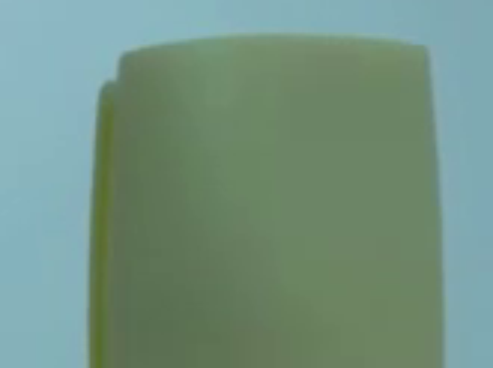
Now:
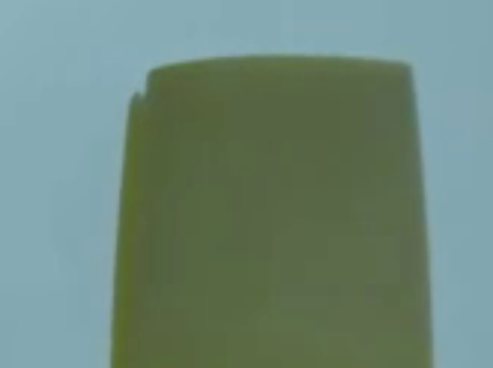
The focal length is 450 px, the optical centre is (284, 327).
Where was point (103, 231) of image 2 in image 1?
hidden
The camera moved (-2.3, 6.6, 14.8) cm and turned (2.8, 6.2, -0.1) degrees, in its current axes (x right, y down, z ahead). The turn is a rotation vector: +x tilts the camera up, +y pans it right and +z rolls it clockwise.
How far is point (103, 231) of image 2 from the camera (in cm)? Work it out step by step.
Same point in image 1: hidden, so can't triangulate
Depth ≈ 49.2 cm
